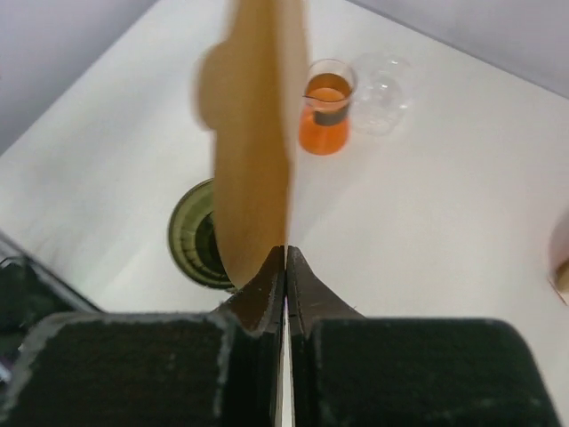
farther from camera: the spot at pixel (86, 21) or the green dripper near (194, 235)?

The spot at pixel (86, 21) lies farther out.

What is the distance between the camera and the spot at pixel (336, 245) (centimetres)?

I'd say 51.3 cm.

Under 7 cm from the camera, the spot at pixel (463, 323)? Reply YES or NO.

YES

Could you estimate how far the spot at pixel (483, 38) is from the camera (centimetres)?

Maybe 61.0 cm.

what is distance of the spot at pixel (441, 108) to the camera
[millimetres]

I'd estimate 593 mm.

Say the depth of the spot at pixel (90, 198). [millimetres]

That's 543 mm.

